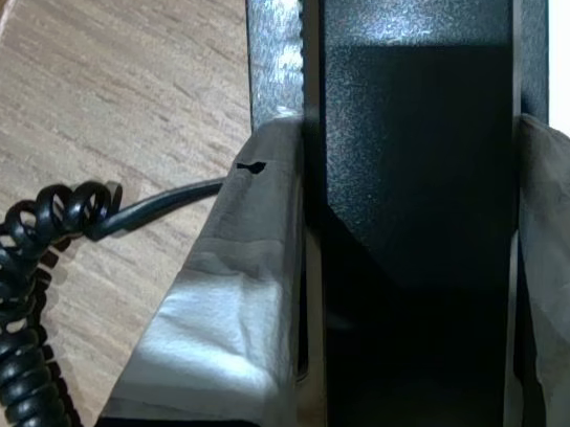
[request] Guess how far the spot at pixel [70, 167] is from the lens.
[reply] Roughly 8.4 in.
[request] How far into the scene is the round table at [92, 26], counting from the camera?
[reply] Roughly 8.2 in.
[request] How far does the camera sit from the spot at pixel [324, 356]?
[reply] Roughly 3.8 in.
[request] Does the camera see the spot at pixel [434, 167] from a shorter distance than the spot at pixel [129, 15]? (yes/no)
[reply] Yes.
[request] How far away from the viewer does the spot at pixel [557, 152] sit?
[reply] Roughly 3.5 in.
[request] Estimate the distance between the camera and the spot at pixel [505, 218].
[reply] Roughly 3.5 in.
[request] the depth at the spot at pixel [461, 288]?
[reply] Roughly 3.6 in.
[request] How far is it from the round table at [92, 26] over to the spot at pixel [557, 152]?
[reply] Roughly 6.3 in.
